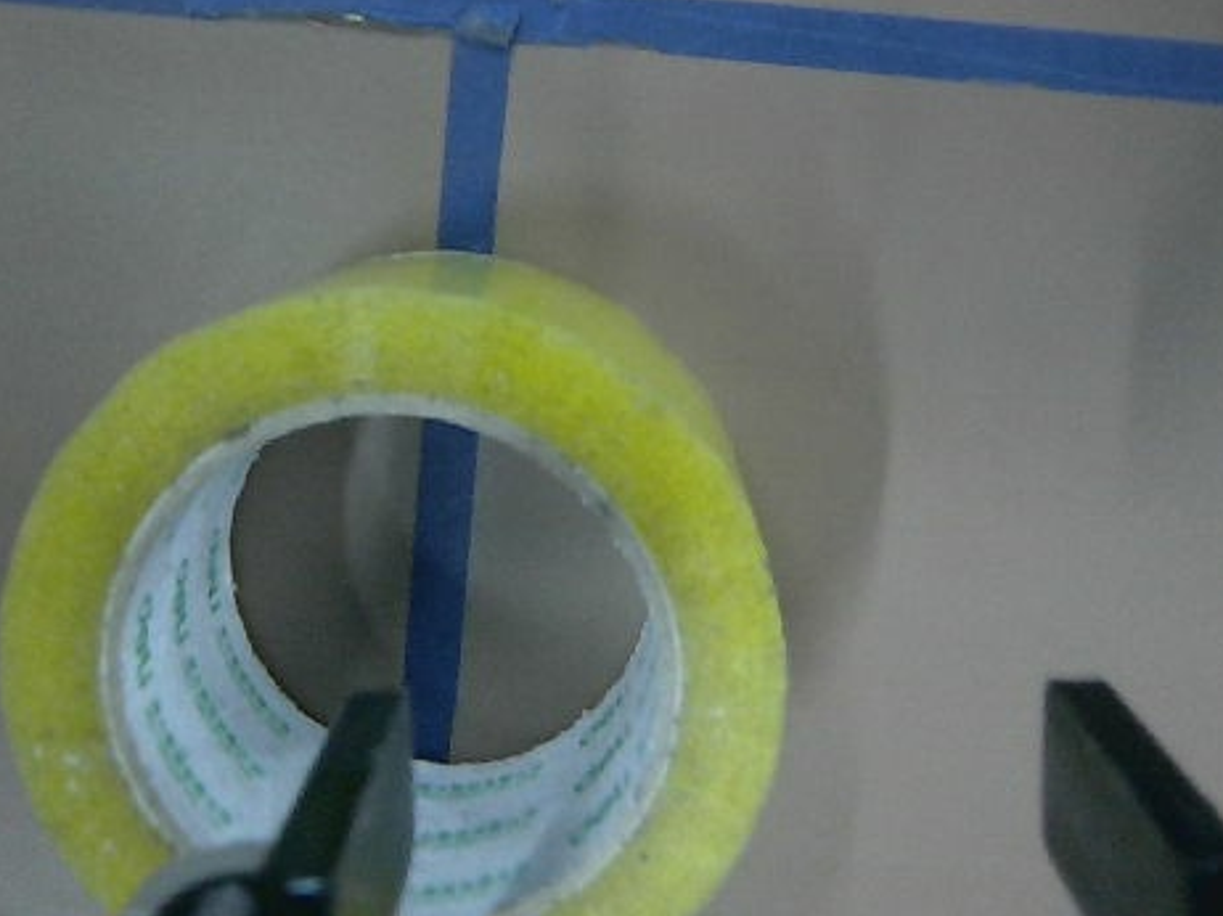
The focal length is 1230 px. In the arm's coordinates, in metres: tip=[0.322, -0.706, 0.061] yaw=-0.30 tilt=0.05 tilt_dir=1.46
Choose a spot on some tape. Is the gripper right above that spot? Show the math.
Tape: pixel (157, 739)
Spot straight below the gripper: (718, 701)
Error right in the image ≈ -0.081 m
Error up in the image ≈ -0.007 m
Image right, in the arm's axes = (cos(yaw), sin(yaw)) = (cos(-0.30), sin(-0.30)) = (0.955, -0.296)
Image up, in the arm's axes = (-sin(yaw), cos(yaw)) = (0.296, 0.955)
Move = error right * image right + error up * image up = -0.081 * (0.955, -0.296) + (-0.007) * (0.296, 0.955) = (-0.079, 0.017) m
New position = tip + move = (0.322, -0.706) + (-0.079, 0.017) = (0.243, -0.689) m
Length of the move = sqrt((-0.079)^2 + 0.017^2) = 0.081 m
Lined up (within 0.02 m)? 0.081 >= 0.02, so no
